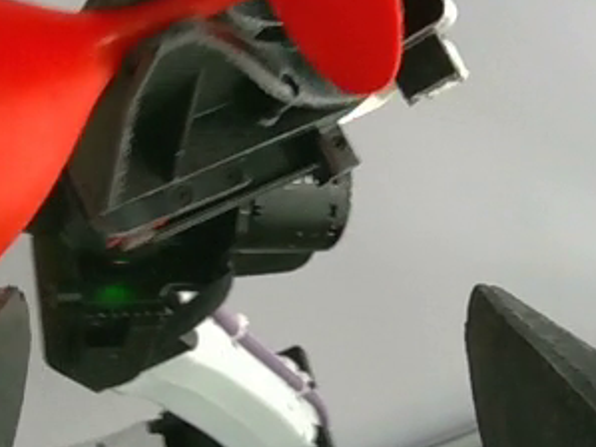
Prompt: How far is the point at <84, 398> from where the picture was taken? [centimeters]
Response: 88.1 cm

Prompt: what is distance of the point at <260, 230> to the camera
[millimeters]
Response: 366 mm

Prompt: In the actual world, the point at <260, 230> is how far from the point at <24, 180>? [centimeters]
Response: 20.0 cm

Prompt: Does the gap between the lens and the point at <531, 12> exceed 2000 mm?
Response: no

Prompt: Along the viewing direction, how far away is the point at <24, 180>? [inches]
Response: 6.7 in

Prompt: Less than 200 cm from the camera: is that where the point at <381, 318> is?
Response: yes

